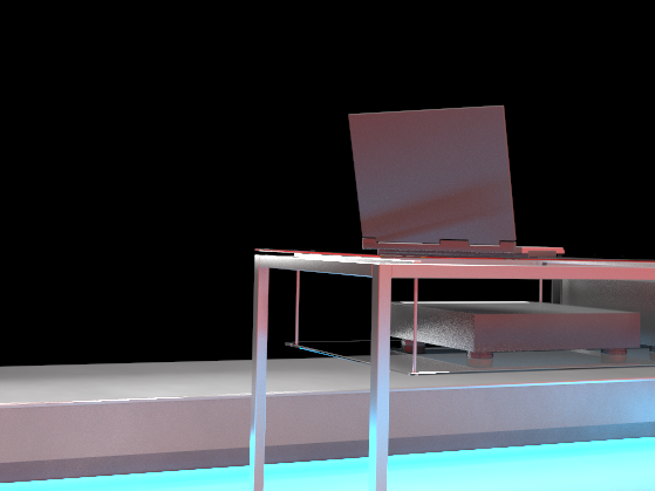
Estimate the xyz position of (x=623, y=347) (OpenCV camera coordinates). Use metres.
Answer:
(0.64, 0.22, 2.31)

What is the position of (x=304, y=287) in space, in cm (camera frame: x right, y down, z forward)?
(-9, 16, 404)

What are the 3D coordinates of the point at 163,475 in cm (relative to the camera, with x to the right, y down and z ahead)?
(-49, 68, 311)

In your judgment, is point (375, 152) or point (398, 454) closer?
point (375, 152)

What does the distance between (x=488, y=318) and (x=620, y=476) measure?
4.77ft

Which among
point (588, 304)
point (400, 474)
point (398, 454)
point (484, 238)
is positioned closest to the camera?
point (484, 238)

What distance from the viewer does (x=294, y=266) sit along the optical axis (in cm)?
215

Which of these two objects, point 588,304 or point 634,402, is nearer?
point 588,304

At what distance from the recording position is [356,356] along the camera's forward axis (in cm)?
212

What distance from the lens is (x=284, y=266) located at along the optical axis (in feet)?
7.21

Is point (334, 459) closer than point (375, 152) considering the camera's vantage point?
No

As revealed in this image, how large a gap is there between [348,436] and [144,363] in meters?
0.89

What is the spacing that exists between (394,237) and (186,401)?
1.08 m

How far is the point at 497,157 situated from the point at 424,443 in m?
1.80

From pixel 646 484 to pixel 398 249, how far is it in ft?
5.02

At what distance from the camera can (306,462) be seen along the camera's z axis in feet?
11.1

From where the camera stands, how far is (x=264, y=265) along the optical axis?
229 cm

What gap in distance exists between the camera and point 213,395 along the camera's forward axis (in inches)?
119

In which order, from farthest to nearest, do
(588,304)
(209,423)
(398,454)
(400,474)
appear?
1. (398,454)
2. (400,474)
3. (209,423)
4. (588,304)

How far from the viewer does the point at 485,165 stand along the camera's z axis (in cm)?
202

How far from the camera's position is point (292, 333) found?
13.2ft

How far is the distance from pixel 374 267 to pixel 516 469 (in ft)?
5.72

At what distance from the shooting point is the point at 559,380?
3.66 m
